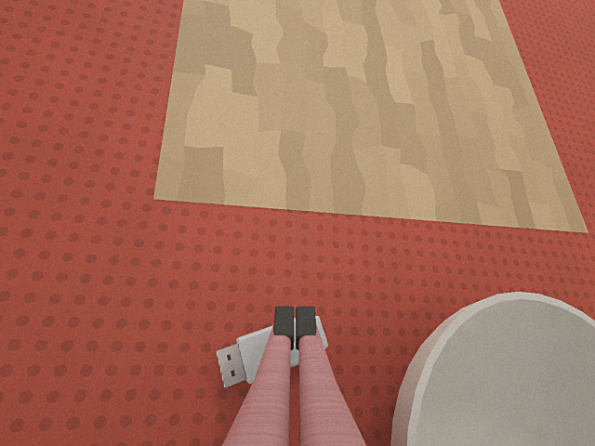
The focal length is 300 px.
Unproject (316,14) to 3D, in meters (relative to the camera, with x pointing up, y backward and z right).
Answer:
(0.152, -0.221, 0.014)

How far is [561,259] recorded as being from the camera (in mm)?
200

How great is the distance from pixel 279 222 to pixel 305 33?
0.142m

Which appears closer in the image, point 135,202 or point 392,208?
point 135,202

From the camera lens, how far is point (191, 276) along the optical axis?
0.136m

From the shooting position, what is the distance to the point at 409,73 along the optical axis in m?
0.225

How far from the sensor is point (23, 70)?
0.149 meters

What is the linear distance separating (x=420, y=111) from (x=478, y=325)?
0.146 meters

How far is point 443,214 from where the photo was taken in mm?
186

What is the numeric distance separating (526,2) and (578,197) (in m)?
0.230

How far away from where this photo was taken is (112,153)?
146mm

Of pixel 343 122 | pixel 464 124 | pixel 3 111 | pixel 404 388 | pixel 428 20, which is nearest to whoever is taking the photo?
pixel 404 388

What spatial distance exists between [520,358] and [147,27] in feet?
0.889

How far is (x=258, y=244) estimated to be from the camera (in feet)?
0.490

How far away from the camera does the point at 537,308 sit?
0.134 metres

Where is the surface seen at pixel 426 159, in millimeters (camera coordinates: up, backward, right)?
(42, -199, 84)

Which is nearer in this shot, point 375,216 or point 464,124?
point 375,216
